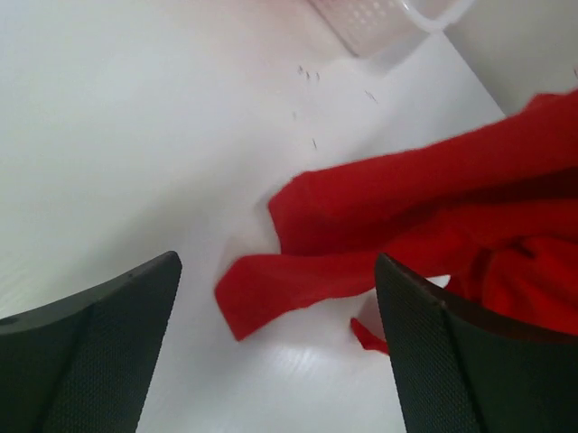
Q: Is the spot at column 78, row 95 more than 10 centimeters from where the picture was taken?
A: yes
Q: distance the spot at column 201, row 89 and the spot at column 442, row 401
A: 31.5 centimeters
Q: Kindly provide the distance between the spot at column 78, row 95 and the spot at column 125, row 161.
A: 6.3 centimeters
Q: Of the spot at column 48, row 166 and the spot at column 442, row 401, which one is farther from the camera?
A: the spot at column 48, row 166
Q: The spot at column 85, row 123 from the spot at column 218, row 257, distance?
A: 14.6 centimeters
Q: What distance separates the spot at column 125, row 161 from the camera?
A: 27.7 centimeters
